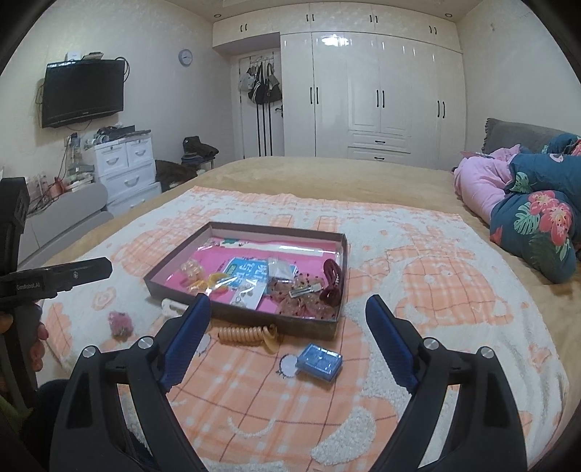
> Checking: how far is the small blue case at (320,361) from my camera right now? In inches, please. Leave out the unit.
8.0
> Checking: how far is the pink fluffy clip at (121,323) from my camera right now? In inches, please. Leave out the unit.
8.8
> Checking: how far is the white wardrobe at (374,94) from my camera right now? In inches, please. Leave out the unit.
81.5
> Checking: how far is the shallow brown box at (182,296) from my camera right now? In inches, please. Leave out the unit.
11.0
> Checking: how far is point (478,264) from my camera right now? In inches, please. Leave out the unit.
13.8
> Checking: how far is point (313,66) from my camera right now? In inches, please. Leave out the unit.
82.0
